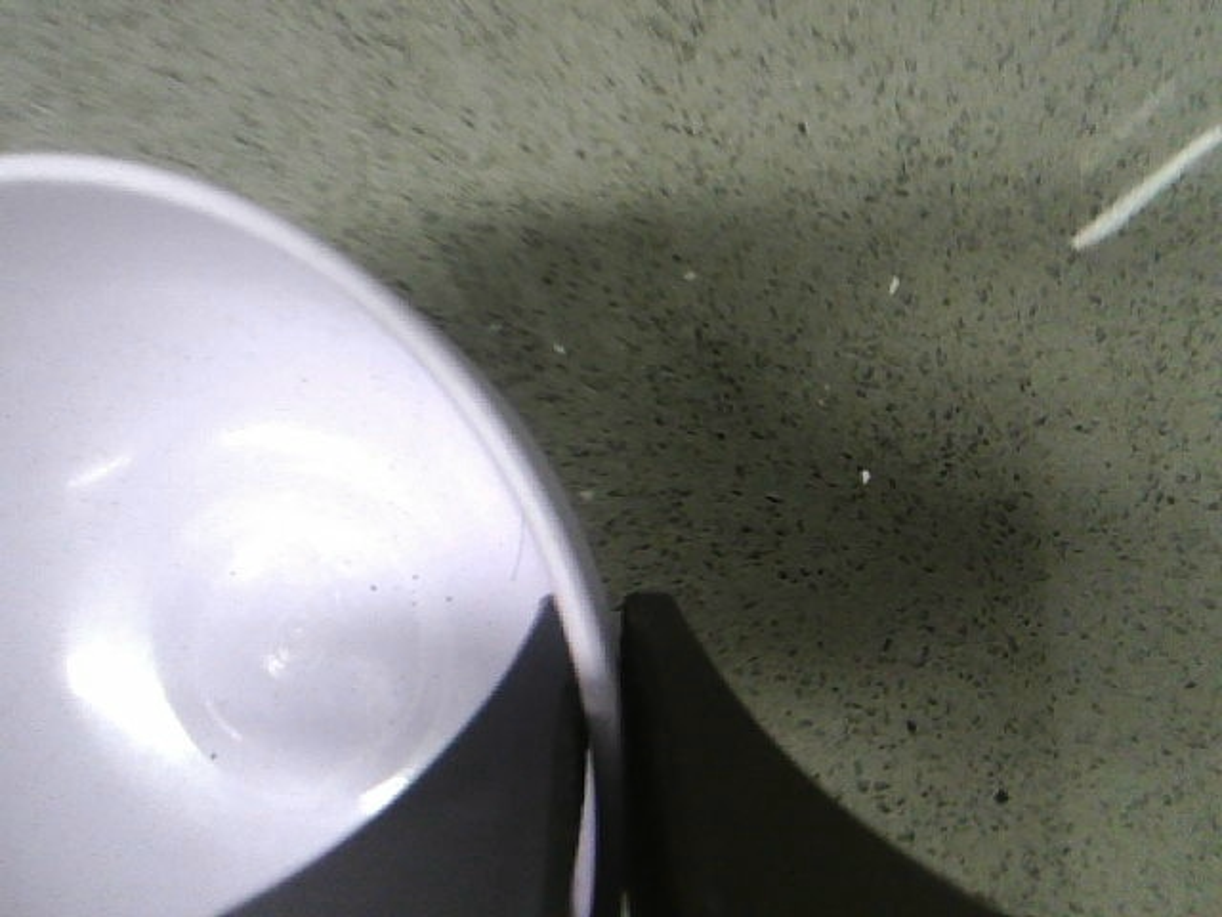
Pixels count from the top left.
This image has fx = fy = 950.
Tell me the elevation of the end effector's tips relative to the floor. I'd estimate 4.9 inches.
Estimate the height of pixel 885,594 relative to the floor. Its height is 0.0 inches.
